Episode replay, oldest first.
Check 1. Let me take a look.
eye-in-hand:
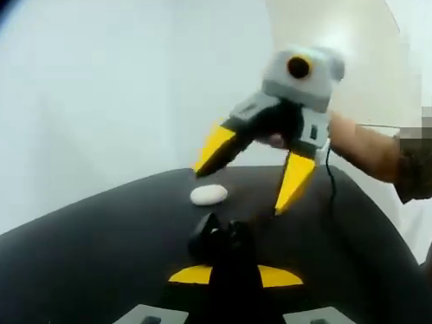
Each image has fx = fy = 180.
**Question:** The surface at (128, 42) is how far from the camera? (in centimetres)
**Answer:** about 57.1cm

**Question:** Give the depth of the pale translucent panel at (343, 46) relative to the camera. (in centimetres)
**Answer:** about 44.2cm

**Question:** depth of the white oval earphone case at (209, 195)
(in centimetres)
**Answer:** about 29.4cm

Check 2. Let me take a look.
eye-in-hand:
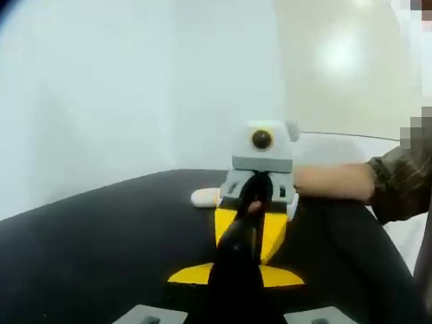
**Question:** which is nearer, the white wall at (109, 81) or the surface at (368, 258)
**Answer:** the surface at (368, 258)

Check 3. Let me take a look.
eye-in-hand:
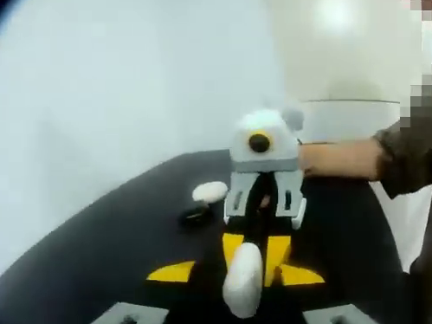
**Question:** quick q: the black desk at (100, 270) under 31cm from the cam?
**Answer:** yep

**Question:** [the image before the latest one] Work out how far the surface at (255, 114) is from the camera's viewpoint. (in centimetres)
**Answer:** about 65.7cm

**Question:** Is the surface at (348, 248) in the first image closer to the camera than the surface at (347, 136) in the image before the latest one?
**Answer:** yep

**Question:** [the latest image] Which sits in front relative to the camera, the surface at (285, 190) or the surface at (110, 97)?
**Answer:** the surface at (285, 190)

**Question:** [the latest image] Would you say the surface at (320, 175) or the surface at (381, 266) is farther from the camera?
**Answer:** the surface at (320, 175)

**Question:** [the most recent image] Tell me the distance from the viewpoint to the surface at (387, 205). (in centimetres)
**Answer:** about 45.9cm

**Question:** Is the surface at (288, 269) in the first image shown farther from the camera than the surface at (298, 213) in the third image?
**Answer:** nope

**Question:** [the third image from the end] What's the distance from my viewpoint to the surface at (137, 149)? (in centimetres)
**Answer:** about 65.8cm

